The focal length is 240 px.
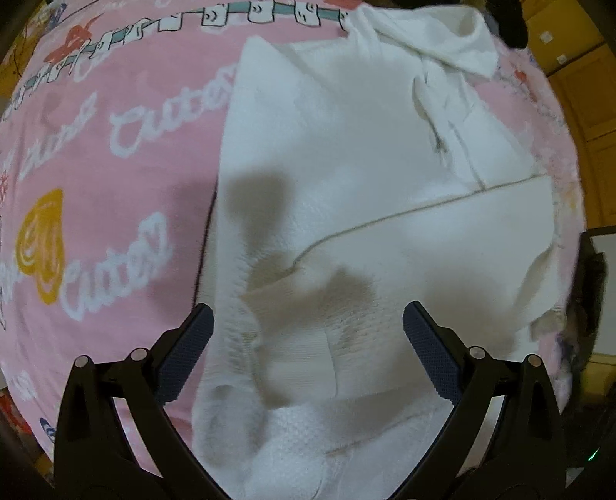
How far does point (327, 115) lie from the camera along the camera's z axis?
0.617 ft

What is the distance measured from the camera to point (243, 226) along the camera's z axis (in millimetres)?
168

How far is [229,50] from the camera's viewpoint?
0.182 m

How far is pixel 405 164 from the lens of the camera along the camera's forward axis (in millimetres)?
200

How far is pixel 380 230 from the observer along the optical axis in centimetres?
18.6

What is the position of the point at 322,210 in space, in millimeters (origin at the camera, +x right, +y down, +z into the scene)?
(10, -23, 181)

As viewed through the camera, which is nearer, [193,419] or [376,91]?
[193,419]

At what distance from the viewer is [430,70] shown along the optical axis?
0.210 metres

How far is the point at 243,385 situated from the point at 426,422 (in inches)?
7.95

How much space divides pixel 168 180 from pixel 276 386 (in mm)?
185

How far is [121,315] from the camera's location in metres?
0.145

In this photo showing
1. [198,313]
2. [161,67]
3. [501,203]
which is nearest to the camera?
[198,313]

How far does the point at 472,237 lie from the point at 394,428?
8.49 inches

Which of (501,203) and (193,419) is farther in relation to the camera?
(501,203)

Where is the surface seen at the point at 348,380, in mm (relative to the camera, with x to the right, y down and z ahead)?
(33, 116, 169)

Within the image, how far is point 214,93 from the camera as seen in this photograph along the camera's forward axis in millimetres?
175

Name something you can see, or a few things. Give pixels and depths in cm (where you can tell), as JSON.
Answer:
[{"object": "white hooded garment", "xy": [346, 192], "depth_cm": 18.6}, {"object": "pink printed bed cover", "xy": [96, 173]}]
